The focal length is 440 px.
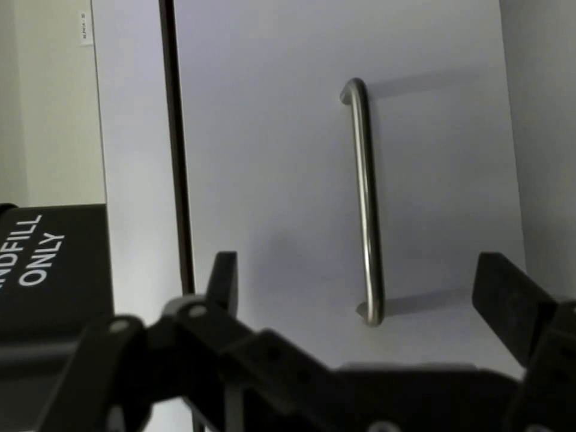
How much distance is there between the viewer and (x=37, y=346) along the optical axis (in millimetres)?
280

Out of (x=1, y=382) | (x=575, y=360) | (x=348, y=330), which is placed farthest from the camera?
(x=1, y=382)

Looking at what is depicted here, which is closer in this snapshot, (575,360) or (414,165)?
(575,360)

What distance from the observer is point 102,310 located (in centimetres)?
29.1

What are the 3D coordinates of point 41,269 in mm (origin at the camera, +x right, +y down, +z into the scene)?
(-183, 39, 320)

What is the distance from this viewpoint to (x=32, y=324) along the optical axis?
283 mm

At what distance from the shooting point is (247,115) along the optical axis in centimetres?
20.9

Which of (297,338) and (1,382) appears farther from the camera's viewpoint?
(1,382)

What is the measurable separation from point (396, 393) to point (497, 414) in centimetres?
1.8

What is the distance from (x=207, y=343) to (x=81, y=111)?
897 mm

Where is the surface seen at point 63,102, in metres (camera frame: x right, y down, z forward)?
(-0.451, -0.229, 0.868)

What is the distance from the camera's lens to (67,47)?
2.853 ft

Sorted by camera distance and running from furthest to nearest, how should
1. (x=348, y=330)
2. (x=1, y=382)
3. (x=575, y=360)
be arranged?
(x=1, y=382), (x=348, y=330), (x=575, y=360)

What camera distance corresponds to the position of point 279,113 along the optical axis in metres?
0.208

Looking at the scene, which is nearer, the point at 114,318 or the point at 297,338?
the point at 114,318

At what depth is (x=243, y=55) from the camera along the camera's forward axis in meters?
0.210

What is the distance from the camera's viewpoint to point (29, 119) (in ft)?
2.843

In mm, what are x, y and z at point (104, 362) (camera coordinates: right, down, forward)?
(-40, 32, 94)

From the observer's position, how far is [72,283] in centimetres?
30.9

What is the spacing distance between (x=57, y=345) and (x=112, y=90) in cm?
16.9

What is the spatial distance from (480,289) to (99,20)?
0.222m

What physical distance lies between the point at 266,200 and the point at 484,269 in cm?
9.7

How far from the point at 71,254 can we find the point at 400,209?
256mm
